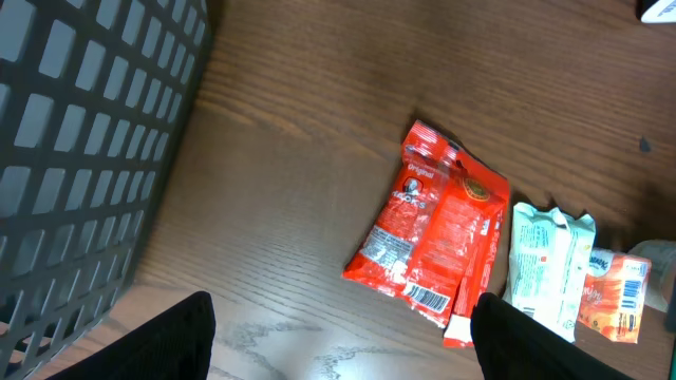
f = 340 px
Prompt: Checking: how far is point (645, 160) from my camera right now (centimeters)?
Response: 34.1 centimeters.

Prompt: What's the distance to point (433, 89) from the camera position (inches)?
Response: 13.6 inches.

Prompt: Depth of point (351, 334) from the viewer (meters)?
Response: 0.347 meters.

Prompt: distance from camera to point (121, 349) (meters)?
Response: 0.063 meters.

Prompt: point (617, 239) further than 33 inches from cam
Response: No.

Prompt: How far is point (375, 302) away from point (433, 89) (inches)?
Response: 8.8 inches.

